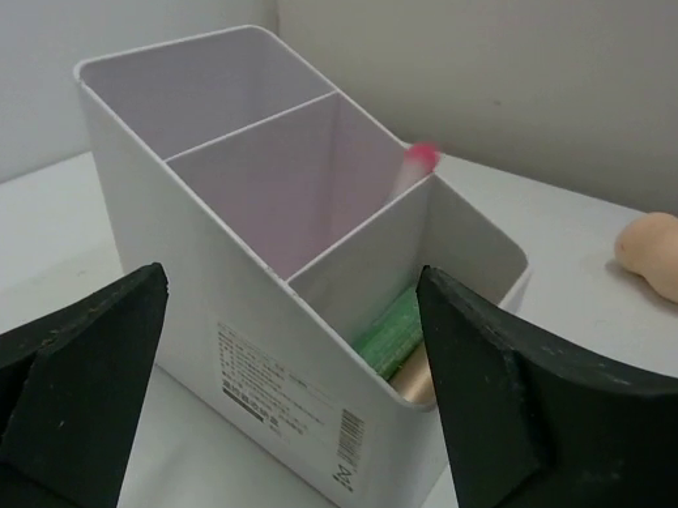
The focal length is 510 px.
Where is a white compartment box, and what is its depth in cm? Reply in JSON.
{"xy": [247, 175], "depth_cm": 19.3}
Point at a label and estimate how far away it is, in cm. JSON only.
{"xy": [323, 430], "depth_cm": 16.3}
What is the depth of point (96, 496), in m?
0.10
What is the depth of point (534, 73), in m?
0.42
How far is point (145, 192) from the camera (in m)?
0.17
